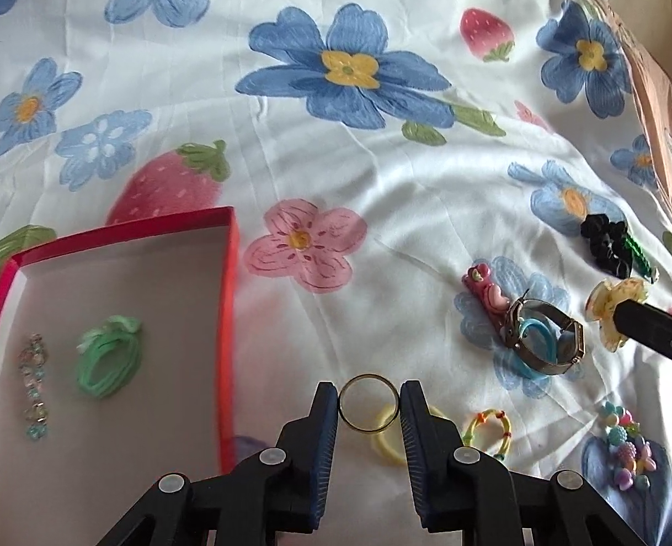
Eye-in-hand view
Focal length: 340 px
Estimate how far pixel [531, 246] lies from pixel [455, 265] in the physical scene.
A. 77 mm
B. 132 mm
A. 77 mm

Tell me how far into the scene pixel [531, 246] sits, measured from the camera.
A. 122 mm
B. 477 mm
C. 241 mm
C. 241 mm

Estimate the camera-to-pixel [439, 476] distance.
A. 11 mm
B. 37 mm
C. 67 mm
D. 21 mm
C. 67 mm

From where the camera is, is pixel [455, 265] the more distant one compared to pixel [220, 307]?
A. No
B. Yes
B. Yes

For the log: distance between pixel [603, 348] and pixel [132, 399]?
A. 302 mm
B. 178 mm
A. 302 mm

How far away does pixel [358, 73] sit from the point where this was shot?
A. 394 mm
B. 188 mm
A. 394 mm

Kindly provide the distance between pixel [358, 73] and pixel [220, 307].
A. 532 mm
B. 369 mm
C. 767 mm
B. 369 mm

